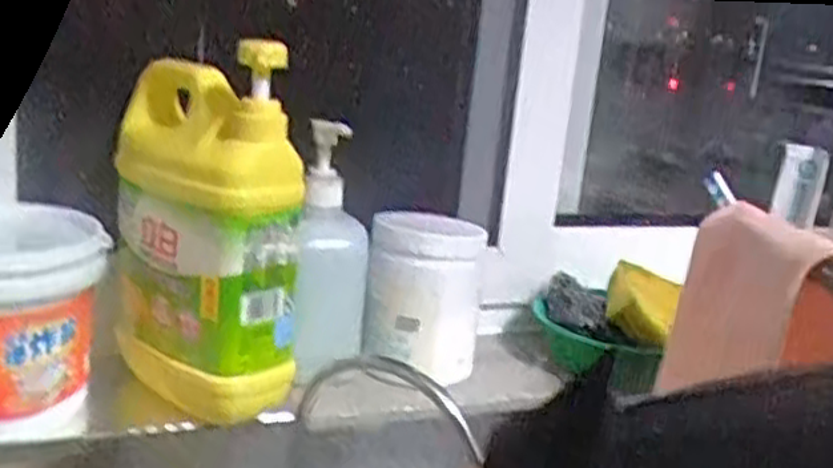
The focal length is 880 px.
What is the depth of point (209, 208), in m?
0.553
